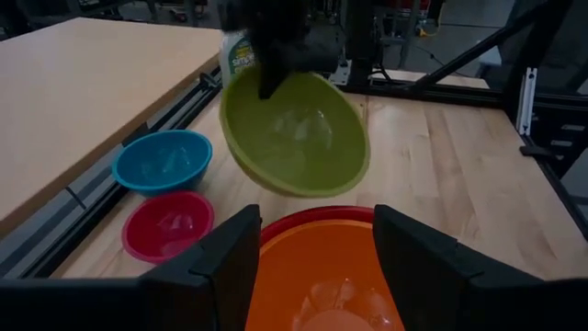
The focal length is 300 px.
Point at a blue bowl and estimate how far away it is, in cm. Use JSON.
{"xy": [160, 165], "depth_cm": 51.3}
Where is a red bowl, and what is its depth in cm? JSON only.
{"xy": [168, 224], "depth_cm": 43.4}
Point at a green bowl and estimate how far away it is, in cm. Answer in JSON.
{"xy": [297, 136], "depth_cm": 38.8}
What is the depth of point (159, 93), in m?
0.70
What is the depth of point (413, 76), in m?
0.83
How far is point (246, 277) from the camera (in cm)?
8.4
